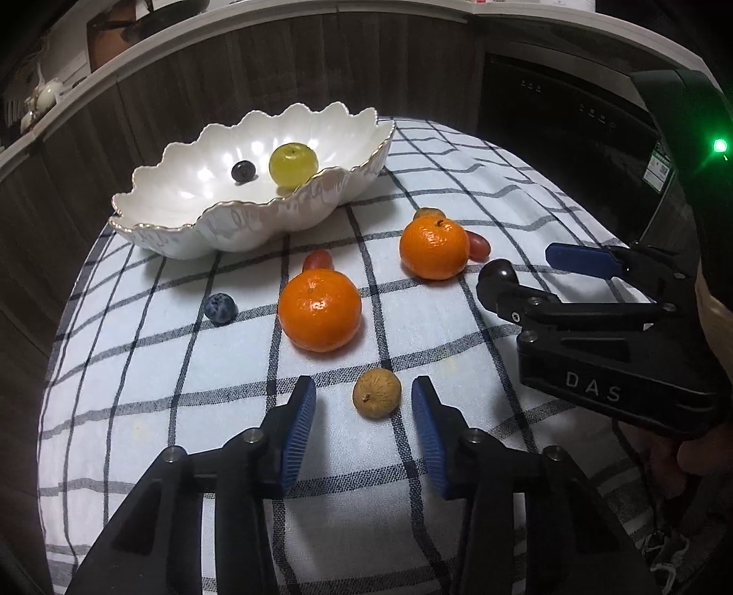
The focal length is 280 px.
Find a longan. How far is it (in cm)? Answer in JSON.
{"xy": [376, 392], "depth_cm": 12.0}
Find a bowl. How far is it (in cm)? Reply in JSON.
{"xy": [192, 224], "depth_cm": 14.2}
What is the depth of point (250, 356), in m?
0.15
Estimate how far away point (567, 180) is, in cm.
45.4
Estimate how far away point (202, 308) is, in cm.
17.9
